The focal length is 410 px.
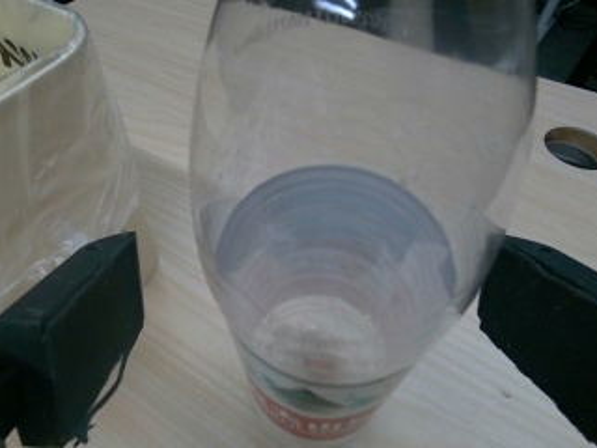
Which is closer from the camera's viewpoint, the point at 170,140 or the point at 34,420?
the point at 34,420

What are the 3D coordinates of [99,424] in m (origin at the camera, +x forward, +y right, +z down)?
(0.192, -0.097, 0.098)

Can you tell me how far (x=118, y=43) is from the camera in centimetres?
40.6

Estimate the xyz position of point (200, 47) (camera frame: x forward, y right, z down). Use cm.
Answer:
(40.3, -9.9, -17.8)

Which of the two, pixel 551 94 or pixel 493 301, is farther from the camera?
pixel 551 94

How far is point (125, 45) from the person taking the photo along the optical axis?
40.3 centimetres

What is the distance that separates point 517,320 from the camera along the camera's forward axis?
8.7cm

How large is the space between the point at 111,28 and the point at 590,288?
0.49 m

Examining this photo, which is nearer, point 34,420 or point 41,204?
point 34,420

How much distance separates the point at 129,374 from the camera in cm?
20.7

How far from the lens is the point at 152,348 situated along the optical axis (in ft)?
0.71

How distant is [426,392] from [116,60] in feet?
1.28

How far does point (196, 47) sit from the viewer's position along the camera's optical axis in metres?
0.40

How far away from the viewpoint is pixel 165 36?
1.365 ft

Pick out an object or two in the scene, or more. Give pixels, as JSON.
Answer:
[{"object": "clear plastic bottle", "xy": [355, 140]}]

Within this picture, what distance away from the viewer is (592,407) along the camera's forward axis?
7.1cm

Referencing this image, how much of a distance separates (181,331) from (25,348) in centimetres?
17.0

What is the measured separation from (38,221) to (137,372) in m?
0.10
